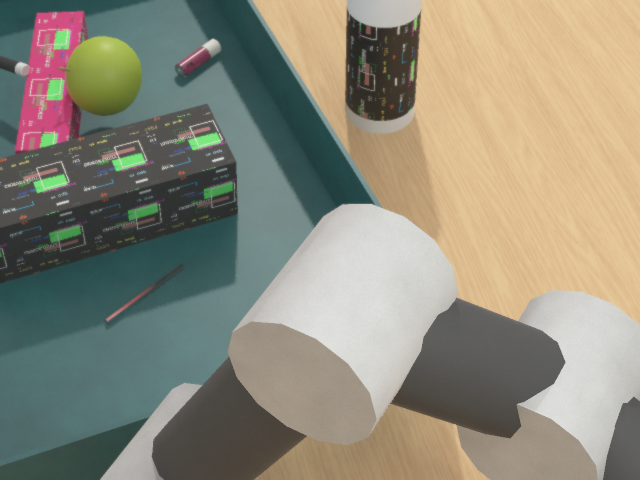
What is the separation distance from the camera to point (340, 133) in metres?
1.162

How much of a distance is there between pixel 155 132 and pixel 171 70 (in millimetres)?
180

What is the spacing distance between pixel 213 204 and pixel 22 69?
0.756 feet

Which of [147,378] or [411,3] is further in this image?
[411,3]

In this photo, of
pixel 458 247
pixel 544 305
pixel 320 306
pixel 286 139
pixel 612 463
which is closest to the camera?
pixel 320 306

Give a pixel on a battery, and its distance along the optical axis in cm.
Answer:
(197, 58), 121.2 cm

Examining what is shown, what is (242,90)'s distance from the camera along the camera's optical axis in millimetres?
1199

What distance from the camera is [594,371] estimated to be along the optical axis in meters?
0.616

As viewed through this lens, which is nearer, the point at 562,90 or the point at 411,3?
the point at 411,3

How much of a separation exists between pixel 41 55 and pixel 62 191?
0.215 meters

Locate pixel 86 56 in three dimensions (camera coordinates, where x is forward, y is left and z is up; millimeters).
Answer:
(1098, 200, 157)

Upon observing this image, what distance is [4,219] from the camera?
0.992 meters

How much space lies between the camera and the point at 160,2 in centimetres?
129.3

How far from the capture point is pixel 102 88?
1.097 metres

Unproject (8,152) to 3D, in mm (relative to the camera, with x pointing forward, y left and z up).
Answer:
(1141, 277, 78)

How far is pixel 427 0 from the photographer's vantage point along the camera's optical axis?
129.9cm

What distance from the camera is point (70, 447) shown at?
846 mm

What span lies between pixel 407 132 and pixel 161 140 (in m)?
0.238
